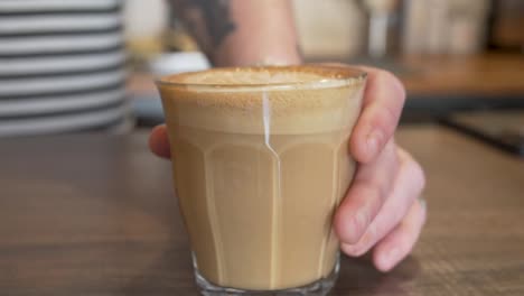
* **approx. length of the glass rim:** 8.6 centimetres
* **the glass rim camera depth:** 37.6 centimetres
